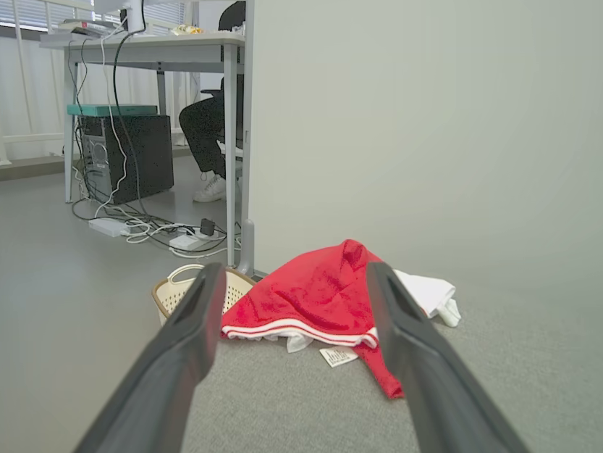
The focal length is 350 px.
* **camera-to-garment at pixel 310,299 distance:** 14.8 inches
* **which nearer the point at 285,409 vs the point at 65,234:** the point at 285,409
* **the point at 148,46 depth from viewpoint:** 44.9 inches
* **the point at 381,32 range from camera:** 31.3 inches
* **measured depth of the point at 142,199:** 70.5 inches
